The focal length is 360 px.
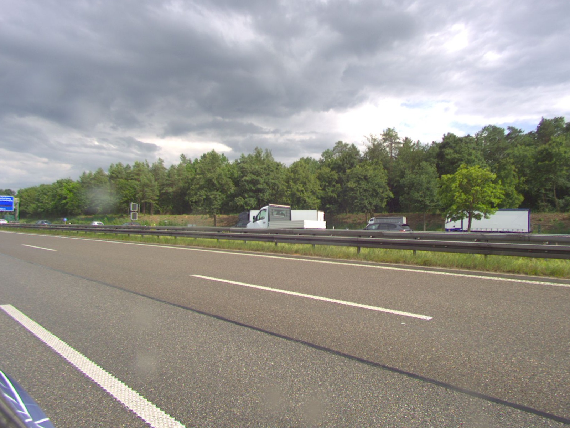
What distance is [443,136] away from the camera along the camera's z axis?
74.0 meters

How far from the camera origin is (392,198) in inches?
2631

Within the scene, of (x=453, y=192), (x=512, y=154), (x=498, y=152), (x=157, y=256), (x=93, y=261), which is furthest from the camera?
(x=498, y=152)

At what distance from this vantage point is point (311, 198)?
66.4 metres

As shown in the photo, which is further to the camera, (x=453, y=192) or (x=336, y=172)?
(x=336, y=172)

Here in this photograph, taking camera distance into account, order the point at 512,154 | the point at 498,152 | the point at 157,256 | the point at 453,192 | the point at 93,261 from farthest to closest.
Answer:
the point at 498,152, the point at 512,154, the point at 453,192, the point at 157,256, the point at 93,261

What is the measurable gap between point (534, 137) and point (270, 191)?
5456 centimetres

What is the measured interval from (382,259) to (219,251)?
806 centimetres

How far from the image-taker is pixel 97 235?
28564 millimetres

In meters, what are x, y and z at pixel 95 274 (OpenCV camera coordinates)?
(-5.09, 1.57, 9.70)

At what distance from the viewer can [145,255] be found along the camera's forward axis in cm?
1407

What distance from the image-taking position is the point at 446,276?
826 cm

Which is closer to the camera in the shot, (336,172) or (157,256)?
(157,256)

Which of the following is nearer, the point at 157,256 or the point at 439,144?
the point at 157,256

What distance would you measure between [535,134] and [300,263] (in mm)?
79963

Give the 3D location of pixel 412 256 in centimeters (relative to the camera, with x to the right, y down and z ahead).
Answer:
(373, 121, 1028)

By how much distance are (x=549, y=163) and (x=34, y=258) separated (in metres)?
68.3

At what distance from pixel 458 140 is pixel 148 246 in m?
59.0

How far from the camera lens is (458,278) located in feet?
26.0

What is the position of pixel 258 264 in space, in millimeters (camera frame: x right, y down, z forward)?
(-814, 1489, 10848)

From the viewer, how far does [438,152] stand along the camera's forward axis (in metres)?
64.0

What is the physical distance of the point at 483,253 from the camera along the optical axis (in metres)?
9.14

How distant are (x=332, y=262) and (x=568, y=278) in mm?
6217
